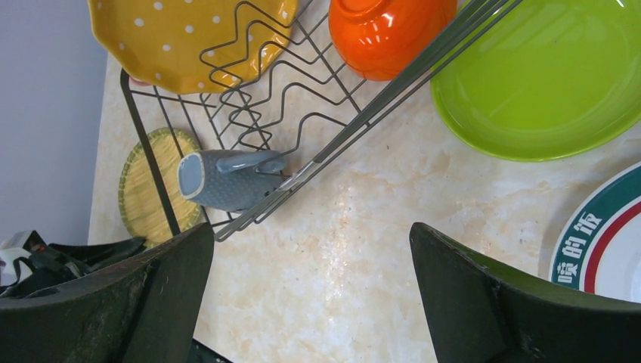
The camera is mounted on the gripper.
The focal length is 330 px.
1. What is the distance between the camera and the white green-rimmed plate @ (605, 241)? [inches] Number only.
8.6
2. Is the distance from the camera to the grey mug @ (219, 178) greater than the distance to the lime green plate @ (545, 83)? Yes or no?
Yes.
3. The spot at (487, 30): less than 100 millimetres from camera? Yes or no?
No.
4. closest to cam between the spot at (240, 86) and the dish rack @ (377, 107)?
dish rack @ (377, 107)
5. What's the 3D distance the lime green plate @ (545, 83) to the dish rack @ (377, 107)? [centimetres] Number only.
13.9
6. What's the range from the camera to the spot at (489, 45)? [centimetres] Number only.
26.6
